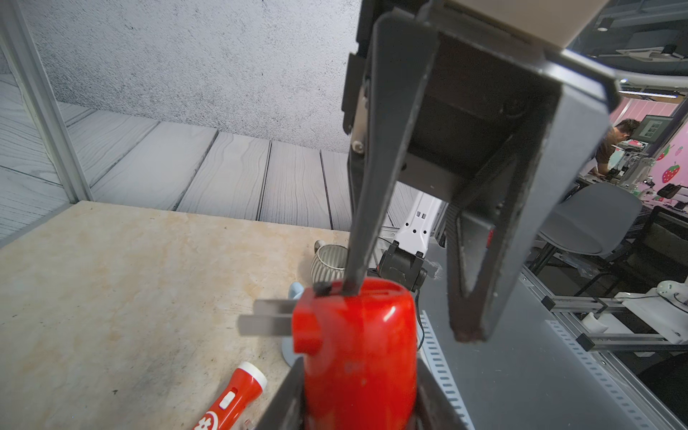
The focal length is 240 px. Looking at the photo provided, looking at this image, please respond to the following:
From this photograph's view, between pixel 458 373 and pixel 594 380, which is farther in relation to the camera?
pixel 594 380

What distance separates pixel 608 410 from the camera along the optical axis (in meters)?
0.44

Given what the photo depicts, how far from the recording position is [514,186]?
77mm

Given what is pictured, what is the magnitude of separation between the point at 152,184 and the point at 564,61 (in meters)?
0.80

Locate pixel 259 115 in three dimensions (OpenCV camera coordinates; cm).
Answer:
(-23.2, -26.3, 59.9)

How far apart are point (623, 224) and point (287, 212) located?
1.51 meters

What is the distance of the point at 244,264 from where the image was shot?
1.740 ft

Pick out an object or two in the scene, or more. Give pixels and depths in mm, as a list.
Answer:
- red plastic flashlight (357, 353): 64 mm
- red hinged plug (309, 323): 68 mm

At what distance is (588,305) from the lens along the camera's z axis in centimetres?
66.8

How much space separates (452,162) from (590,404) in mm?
610

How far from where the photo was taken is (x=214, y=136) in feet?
1.97

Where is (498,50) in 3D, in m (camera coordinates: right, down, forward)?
(0.045, -0.051, 0.073)

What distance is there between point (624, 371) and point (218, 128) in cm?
107.5

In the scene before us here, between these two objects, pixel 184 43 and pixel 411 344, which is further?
pixel 184 43

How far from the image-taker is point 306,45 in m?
0.55

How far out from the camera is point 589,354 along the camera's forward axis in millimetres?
543

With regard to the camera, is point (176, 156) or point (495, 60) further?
point (176, 156)

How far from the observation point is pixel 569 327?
0.61 metres
